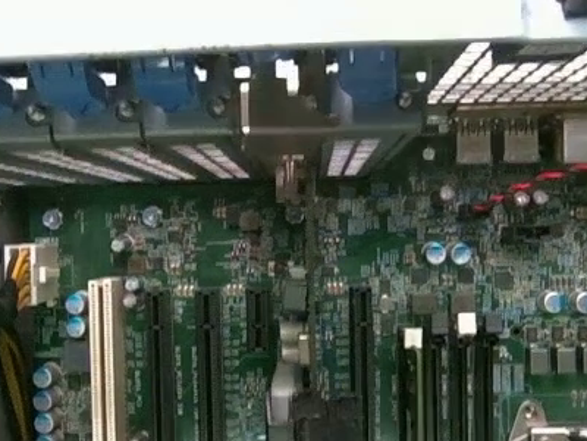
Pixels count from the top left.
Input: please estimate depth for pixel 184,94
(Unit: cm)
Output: Depth: 11.9 centimeters.
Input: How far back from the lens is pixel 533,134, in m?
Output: Depth: 0.217 meters.
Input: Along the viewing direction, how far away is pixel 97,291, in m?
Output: I'd estimate 0.223 meters.
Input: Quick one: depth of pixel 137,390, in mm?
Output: The camera is 235 millimeters from pixel 137,390.
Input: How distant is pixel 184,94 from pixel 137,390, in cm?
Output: About 15.6 centimeters, straight-line.
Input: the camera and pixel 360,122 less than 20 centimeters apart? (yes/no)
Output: Yes
